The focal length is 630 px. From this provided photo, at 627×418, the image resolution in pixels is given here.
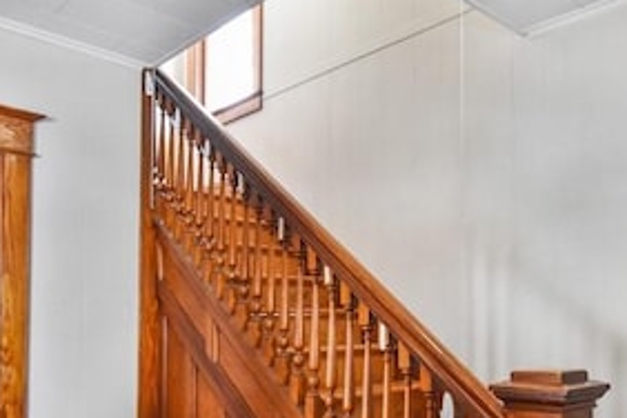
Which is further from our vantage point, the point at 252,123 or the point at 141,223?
the point at 252,123

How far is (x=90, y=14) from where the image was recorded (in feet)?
9.15

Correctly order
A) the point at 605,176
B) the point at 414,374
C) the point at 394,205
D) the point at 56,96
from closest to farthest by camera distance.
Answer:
the point at 414,374 < the point at 605,176 < the point at 56,96 < the point at 394,205

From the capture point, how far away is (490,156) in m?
3.00

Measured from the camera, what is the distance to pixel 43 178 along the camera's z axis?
287 centimetres

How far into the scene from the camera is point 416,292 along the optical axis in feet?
10.8

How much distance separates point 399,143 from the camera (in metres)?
3.54

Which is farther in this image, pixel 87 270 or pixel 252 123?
pixel 252 123

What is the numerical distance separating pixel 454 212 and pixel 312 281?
1.03 m

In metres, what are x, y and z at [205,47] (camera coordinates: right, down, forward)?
(-0.81, -1.20, 5.29)

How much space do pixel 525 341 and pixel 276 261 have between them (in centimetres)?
119

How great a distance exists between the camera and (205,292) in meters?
2.78

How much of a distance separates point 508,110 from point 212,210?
142cm

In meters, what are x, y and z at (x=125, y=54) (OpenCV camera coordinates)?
(-0.85, -0.68, 3.17)

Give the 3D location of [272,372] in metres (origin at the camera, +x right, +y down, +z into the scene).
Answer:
(-0.15, 0.63, 2.38)

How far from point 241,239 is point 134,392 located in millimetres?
900

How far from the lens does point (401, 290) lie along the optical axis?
3378mm

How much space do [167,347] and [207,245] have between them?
57 centimetres

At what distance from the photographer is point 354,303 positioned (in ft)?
7.12

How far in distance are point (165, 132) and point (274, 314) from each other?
122 centimetres

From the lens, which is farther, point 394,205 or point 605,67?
point 394,205

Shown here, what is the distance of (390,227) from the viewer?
3.51 metres

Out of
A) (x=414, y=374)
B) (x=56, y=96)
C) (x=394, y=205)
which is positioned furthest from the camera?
(x=394, y=205)
